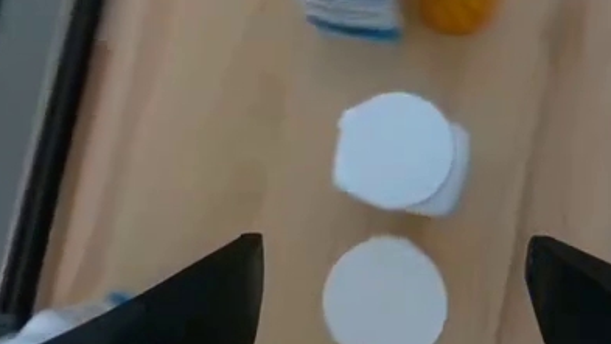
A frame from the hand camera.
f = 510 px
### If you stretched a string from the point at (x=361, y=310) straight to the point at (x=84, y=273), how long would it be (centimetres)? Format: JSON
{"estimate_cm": 34.5}

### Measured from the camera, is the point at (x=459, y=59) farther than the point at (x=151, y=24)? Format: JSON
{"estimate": false}

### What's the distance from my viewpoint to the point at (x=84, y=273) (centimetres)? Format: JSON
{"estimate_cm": 45.2}

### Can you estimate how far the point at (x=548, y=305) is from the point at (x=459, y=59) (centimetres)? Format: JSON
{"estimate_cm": 17.2}

